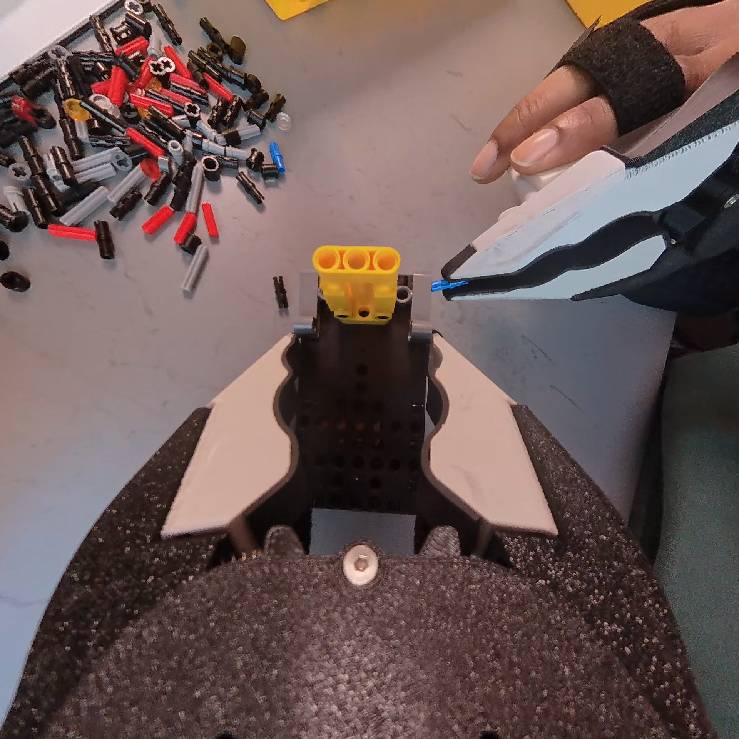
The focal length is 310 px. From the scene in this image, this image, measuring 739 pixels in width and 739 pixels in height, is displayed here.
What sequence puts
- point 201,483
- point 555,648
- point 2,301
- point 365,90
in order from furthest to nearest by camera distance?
point 365,90 → point 2,301 → point 201,483 → point 555,648

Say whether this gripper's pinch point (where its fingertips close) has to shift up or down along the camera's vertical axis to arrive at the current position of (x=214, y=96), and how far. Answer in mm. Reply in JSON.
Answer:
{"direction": "up", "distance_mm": 127}

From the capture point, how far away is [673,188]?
0.370 feet

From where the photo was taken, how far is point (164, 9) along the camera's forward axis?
157mm

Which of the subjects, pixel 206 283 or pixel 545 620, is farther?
pixel 206 283

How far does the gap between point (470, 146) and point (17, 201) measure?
0.247 m

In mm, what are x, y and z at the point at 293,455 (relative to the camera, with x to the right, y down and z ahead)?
(-19, 21, 76)

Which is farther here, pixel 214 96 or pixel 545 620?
pixel 214 96

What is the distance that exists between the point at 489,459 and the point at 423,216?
6.70 inches

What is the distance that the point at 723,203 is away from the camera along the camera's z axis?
123 mm

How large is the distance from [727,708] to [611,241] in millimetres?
241

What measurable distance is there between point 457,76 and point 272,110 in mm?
141

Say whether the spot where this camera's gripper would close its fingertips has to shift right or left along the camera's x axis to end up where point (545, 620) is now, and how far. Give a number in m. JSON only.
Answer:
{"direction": "right", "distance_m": 0.026}

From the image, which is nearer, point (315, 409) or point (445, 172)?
point (315, 409)

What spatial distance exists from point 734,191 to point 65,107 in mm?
273

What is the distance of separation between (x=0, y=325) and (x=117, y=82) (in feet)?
0.386

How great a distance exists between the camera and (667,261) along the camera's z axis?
151 mm

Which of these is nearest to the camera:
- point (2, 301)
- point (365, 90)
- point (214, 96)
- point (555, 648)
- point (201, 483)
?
point (555, 648)

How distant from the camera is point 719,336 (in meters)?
0.295

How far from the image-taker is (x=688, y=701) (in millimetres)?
42

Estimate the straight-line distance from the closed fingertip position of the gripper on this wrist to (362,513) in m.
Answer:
0.093

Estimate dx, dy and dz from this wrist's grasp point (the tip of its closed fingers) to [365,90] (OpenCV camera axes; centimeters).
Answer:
(-0.2, -15.8, 3.9)

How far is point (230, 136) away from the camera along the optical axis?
0.156 metres

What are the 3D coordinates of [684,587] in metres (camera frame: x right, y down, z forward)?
(0.187, 0.129, 0.184)

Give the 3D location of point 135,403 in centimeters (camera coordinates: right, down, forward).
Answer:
(-10.5, 1.5, 13.8)

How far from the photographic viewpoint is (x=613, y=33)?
0.110m

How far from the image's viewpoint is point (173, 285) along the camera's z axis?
0.484 feet
